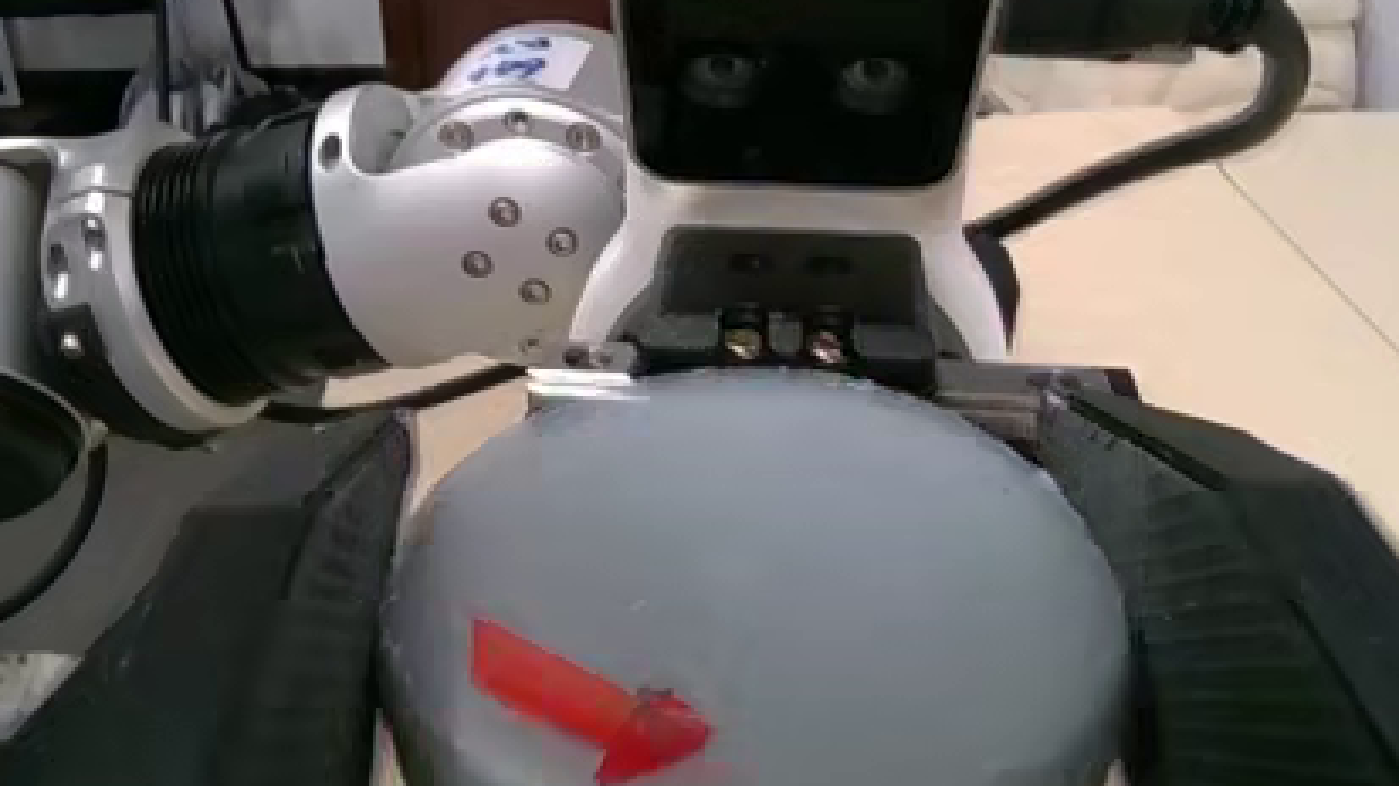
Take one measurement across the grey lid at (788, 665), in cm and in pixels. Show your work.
Real size ≈ 4.5 cm
Endpoints: (384, 665), (1122, 665)
Size in the image = 1122 - 384 = 738 px
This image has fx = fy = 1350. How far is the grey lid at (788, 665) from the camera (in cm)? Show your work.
Depth = focal length × real size / size in the image = 1350 × 4.5 / 738 = 8.2 cm
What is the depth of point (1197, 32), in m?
0.175
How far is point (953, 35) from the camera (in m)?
0.143
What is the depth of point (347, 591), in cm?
8.3
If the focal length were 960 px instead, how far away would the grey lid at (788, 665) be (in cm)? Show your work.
Depth = focal length × real size / size in the image = 960 × 4.5 / 738 = 5.9 cm
